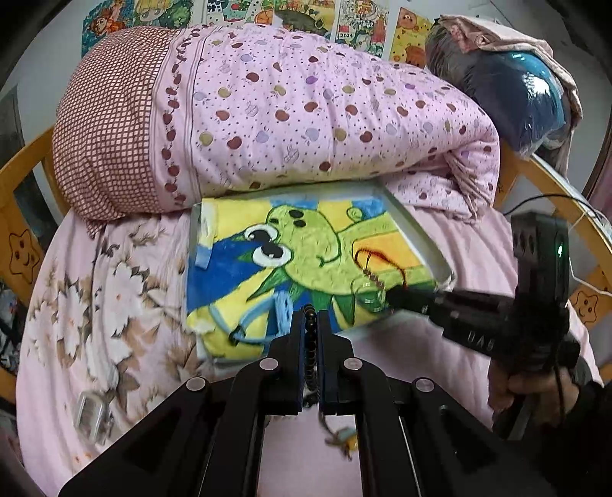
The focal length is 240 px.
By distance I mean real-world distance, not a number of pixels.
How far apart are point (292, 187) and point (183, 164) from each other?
18.5cm

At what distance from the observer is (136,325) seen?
228 mm

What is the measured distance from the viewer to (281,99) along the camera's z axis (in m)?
0.282

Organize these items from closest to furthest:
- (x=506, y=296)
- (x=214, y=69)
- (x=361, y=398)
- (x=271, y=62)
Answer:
(x=361, y=398) → (x=506, y=296) → (x=214, y=69) → (x=271, y=62)

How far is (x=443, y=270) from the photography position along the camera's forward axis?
1.069 feet

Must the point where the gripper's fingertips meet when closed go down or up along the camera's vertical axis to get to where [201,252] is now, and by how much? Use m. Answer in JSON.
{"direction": "up", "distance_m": 0.041}

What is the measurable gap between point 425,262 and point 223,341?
12.92 inches

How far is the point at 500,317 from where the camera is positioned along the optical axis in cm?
11.5

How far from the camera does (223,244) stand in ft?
1.087

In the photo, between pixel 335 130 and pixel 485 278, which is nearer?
pixel 335 130

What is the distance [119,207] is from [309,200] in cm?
34.3

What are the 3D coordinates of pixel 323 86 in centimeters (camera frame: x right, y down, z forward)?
(2.5, -26.0, 28.8)

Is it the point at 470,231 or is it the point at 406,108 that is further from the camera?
the point at 470,231

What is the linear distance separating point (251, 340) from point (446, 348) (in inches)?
9.89

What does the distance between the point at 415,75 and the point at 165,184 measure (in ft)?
1.690

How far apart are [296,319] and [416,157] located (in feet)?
1.203

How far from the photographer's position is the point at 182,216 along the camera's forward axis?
348 millimetres

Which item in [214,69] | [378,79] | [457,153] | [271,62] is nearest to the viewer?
[214,69]

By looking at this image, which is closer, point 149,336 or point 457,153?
point 149,336

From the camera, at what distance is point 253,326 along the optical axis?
241 millimetres

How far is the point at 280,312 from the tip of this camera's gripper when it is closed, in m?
0.109

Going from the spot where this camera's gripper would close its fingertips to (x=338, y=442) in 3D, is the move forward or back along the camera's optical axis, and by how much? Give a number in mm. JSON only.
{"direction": "forward", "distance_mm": 51}

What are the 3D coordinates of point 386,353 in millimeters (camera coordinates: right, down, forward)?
(96, 116, 259)

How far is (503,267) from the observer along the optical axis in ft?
1.168

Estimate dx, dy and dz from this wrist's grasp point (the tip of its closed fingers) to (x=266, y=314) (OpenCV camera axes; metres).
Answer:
(-0.044, 0.027, 0.120)

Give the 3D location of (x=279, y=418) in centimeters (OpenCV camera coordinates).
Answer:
(-2.8, 16.2, 19.6)

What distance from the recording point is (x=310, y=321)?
0.358 ft
